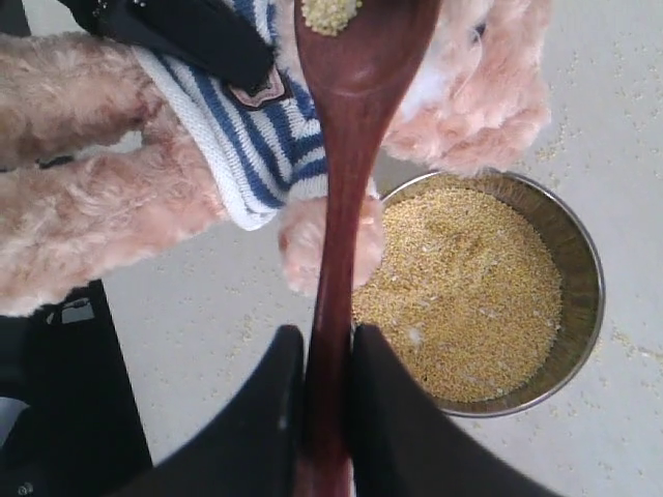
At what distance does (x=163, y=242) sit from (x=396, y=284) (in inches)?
5.49

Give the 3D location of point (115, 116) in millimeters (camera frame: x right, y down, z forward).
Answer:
(-99, -52, 238)

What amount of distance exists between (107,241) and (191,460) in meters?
0.164

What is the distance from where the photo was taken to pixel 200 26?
8.68 inches

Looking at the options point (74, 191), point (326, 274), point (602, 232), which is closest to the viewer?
point (326, 274)

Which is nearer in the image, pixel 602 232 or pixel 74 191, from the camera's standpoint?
pixel 74 191

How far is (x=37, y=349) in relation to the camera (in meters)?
0.419

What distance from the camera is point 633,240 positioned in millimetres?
325

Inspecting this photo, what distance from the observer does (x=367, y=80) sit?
0.374 feet

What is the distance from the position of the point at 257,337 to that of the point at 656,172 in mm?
290

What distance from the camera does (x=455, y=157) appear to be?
27.5 centimetres

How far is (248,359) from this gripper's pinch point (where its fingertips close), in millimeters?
272

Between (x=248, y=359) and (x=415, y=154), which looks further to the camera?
(x=248, y=359)

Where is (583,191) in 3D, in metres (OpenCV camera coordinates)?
(0.166, -0.025, 0.336)

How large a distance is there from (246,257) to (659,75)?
0.308m

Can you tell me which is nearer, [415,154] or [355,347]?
[355,347]

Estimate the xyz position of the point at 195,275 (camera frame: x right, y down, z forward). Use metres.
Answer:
(-0.104, 0.036, 0.397)

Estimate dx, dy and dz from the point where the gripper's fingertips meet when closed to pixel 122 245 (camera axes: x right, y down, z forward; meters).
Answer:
(-0.087, -0.025, 0.097)

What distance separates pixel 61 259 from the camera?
19.6cm

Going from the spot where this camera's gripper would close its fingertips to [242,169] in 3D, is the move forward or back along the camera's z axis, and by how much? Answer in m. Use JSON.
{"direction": "forward", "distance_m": 0.127}

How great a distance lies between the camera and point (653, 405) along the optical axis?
12.24 inches

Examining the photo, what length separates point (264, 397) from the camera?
3.34 inches

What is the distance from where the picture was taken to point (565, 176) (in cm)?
34.0

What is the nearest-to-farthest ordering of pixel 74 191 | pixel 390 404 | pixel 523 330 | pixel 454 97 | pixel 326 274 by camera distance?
1. pixel 390 404
2. pixel 326 274
3. pixel 74 191
4. pixel 454 97
5. pixel 523 330

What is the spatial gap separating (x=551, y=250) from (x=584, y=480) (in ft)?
0.473

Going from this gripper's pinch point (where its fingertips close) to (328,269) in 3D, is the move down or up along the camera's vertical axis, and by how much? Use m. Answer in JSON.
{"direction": "up", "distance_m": 0.023}

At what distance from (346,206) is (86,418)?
38.0cm
